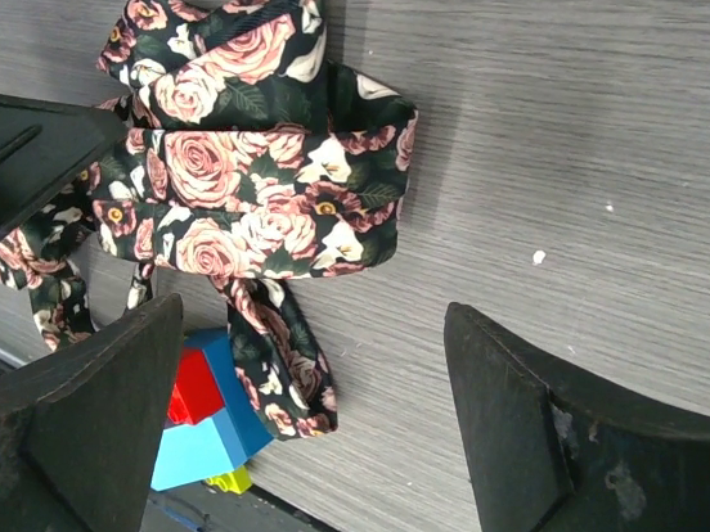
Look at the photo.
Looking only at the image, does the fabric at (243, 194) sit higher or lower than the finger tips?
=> The fabric at (243, 194) is higher in the image.
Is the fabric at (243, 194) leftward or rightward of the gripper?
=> Left!
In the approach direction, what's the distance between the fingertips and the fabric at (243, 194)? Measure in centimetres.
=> Looks like 6.4 cm.
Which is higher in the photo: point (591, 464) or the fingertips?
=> In the photo, the fingertips appear higher than point (591, 464).
